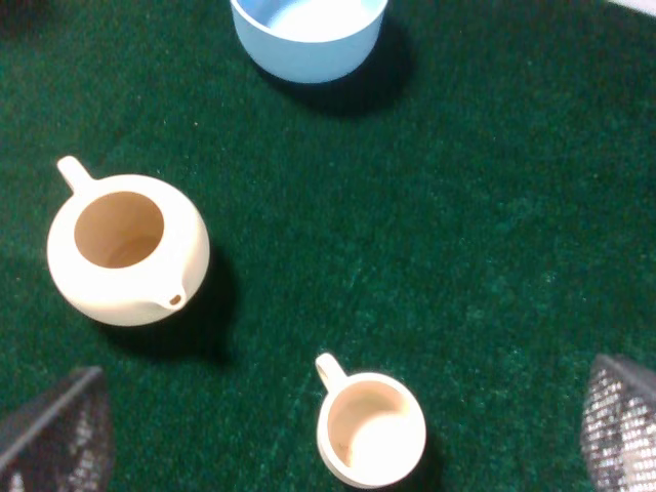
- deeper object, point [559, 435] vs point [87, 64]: Point [87, 64]
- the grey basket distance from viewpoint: Not found
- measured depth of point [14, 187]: 42cm
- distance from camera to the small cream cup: 36cm
